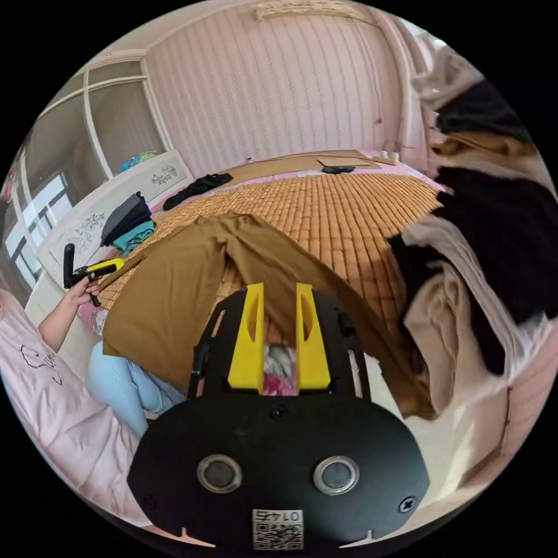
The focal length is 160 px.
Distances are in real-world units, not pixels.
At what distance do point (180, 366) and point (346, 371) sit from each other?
0.909ft

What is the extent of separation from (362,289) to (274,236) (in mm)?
235

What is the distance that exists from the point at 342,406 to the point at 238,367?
0.143 feet

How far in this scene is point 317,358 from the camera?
0.066 m

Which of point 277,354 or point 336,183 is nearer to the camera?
point 277,354

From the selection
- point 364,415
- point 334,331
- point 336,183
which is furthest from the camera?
point 336,183

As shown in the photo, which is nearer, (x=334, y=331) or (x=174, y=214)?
(x=334, y=331)

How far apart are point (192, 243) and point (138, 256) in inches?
13.09

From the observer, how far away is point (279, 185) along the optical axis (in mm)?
665

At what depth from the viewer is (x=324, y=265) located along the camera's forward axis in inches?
11.27

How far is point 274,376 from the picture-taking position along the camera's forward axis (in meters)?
0.199

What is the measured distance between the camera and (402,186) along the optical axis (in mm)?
493

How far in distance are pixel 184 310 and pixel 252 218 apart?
1.059 ft

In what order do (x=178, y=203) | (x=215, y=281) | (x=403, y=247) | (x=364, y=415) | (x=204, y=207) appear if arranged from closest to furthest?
(x=364, y=415)
(x=403, y=247)
(x=215, y=281)
(x=204, y=207)
(x=178, y=203)

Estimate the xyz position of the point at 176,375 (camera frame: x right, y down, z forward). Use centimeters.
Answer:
(-17.9, 15.8, 22.2)

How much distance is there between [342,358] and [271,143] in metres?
1.907

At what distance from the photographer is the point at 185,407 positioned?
0.042 metres

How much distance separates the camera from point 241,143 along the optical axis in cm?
131.0

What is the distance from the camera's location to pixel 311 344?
7.2 cm

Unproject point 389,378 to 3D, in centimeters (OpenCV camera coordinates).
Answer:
(13.7, 11.9, 15.8)

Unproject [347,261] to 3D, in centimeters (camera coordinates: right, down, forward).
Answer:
(12.5, -4.2, 28.9)

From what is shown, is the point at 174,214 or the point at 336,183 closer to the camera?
the point at 336,183

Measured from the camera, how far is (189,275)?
14.10 inches
